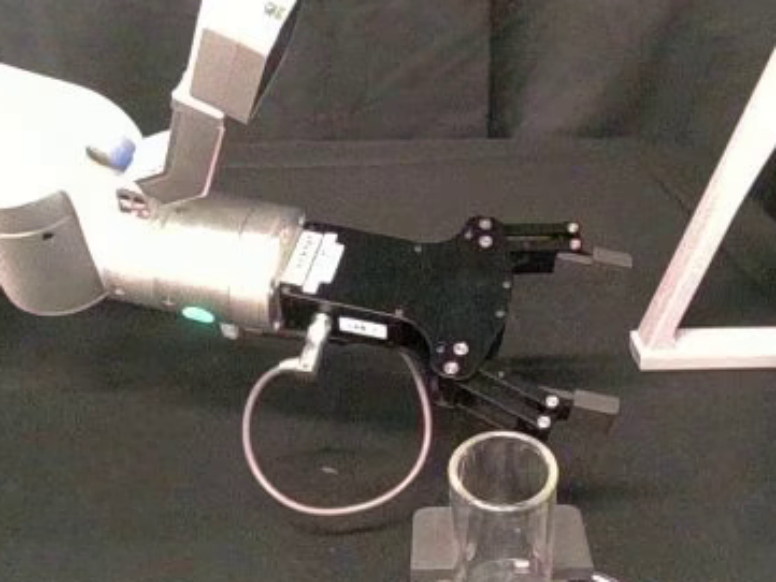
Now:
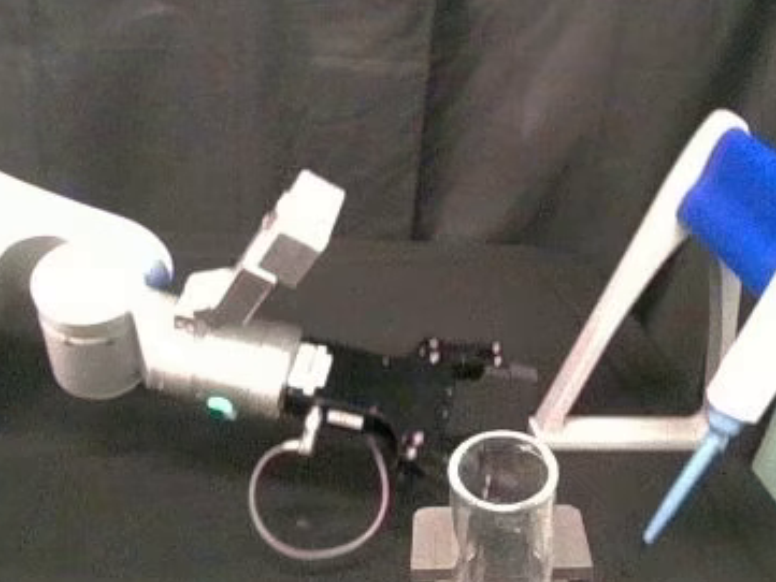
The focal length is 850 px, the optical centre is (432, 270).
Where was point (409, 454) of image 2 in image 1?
[448, 371]
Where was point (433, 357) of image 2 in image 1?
[483, 242]
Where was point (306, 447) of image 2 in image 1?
[308, 365]
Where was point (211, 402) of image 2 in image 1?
[188, 312]
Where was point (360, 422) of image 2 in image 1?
[383, 331]
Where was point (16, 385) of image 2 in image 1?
[5, 314]
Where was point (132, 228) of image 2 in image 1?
[85, 95]
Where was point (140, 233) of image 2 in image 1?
[96, 101]
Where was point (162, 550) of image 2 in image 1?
[149, 506]
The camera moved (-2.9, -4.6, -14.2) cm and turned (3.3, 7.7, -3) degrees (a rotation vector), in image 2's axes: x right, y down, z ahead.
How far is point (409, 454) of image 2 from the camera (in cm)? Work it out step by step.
Same point in image 1: (448, 371)
Lens distortion: small
Without the rotation = (448, 371) rotated by (-3.3, -7.7, 3) degrees = (326, 420)
Disparity in x = 326 - 409 = -83 px
Pixels from centre = 326 - 432 = -106 px
Depth = (focal length * move right - pixels from centre * move ahead) / disparity = (850 * (-2.9) - (-106) * (-14.2)) / (-83) = (-2465 - 1505.2) / (-83) = -3970.2 / (-83) = 47.8 cm
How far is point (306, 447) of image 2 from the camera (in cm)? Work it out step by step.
Same point in image 1: (308, 365)
Lens distortion: small
Without the rotation = (308, 365) rotated by (-3.3, -7.7, 3) degrees = (180, 409)
Disparity in x = 180 - 306 = -126 px
Pixels from centre = 180 - 432 = -252 px
Depth = (focal length * move right - pixels from centre * move ahead) / disparity = (850 * (-2.9) - (-252) * (-14.2)) / (-126) = (-2465 - 3578.4) / (-126) = -6043.4 / (-126) = 48.0 cm
